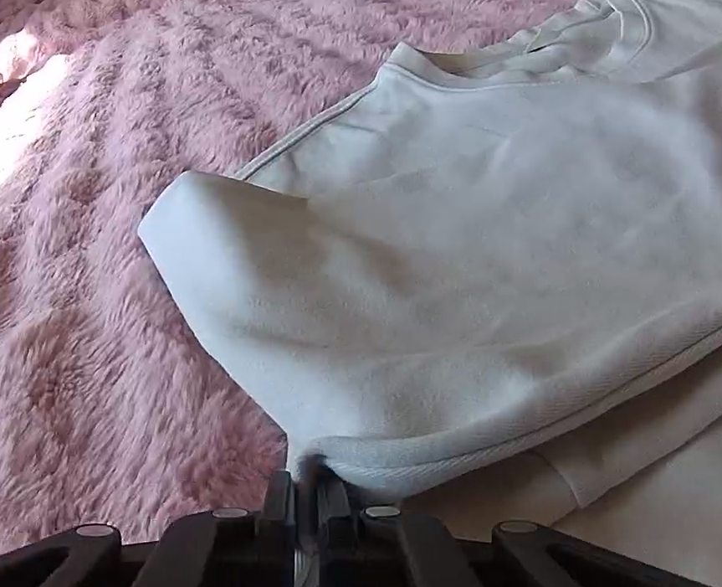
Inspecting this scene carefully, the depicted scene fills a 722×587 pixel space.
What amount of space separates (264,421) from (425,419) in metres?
0.066

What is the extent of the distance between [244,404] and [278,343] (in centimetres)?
2.7

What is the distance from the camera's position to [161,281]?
0.916ft

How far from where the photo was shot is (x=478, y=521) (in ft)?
0.477

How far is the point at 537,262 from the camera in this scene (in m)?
0.217

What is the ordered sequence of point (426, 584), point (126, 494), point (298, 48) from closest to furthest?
1. point (426, 584)
2. point (126, 494)
3. point (298, 48)

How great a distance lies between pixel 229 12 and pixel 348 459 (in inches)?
35.43

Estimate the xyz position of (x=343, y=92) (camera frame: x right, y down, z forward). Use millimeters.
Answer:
(-11, -139, 421)

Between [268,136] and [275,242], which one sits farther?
[268,136]

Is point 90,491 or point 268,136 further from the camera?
point 268,136

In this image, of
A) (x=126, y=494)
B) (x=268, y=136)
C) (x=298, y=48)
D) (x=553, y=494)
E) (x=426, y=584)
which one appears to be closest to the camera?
(x=426, y=584)

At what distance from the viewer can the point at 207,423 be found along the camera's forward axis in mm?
205

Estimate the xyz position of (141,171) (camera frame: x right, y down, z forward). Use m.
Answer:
(-0.153, -0.088, 0.418)

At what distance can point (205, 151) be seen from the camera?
415 millimetres

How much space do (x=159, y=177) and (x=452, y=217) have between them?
0.225 m

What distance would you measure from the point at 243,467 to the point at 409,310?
7.4 centimetres

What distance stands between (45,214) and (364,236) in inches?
11.06

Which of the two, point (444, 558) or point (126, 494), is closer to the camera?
point (444, 558)

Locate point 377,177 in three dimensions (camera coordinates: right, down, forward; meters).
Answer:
(0.009, -0.057, 0.309)

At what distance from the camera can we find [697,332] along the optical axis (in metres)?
0.162

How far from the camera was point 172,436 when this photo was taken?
20.6 cm

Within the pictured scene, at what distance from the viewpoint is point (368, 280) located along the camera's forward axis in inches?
8.72

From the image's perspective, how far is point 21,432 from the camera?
0.227m
